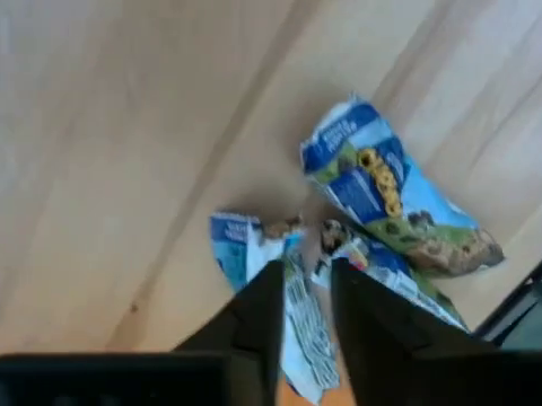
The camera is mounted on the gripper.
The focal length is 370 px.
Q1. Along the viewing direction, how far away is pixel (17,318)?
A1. 18.4 centimetres

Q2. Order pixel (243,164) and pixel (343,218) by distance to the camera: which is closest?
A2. pixel (243,164)

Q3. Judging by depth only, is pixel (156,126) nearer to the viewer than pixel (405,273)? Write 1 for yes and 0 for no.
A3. 1

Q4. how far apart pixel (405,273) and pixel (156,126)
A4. 14.2 centimetres

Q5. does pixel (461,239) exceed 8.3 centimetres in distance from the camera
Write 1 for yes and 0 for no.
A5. 1

